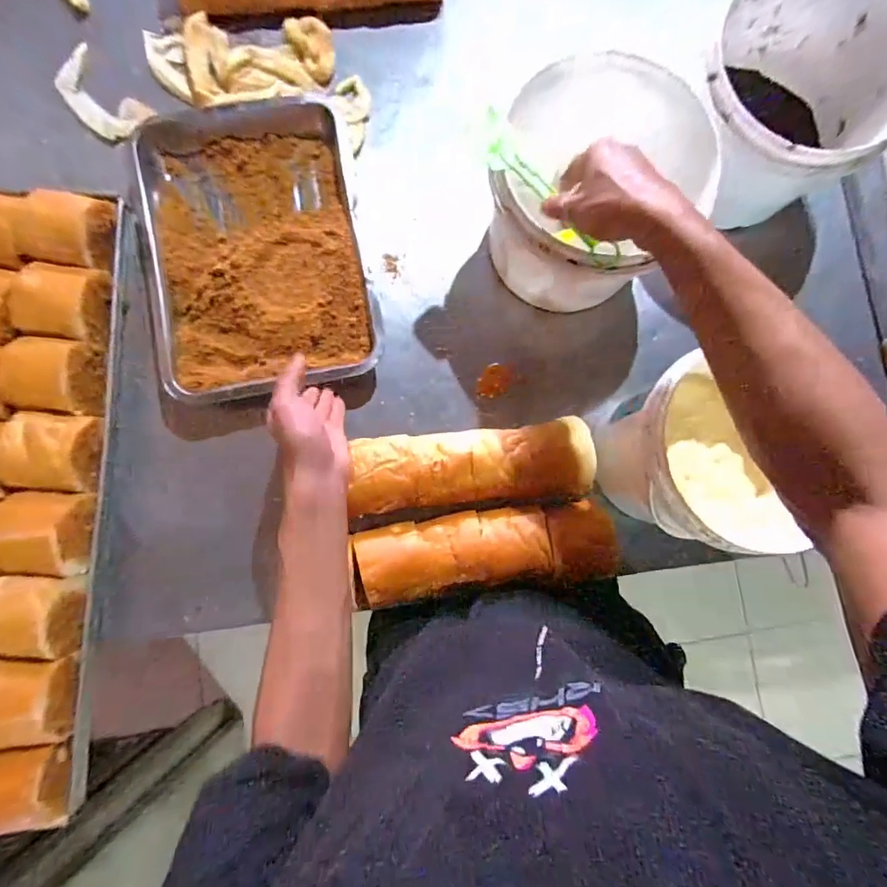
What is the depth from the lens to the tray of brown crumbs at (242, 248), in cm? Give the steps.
Edge pixels: (222, 106), (261, 397)
Actual size across the view ≈ 35.9 cm
Size in the image = √((261 - 222)² + (397 - 106)²) = 294 px
Focal length ≈ 480 px
Depth = focal length × actual size / size in the image = 480 × 35.9 / 294 = 58.6 cm
